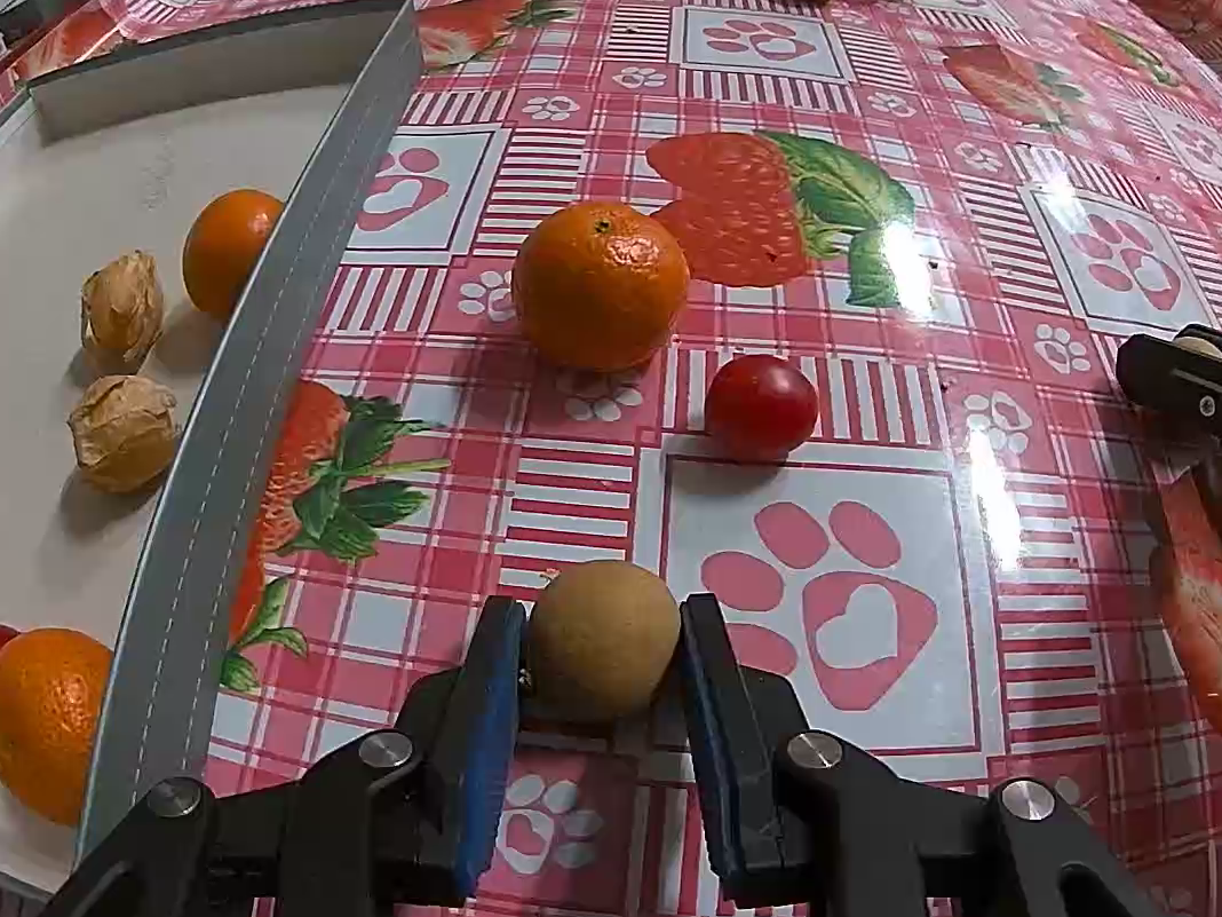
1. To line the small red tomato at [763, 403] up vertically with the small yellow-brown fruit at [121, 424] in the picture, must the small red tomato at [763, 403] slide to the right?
no
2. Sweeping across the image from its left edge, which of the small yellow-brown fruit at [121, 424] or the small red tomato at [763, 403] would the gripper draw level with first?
the small yellow-brown fruit
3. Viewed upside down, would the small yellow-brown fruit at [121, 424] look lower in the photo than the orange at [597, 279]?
no
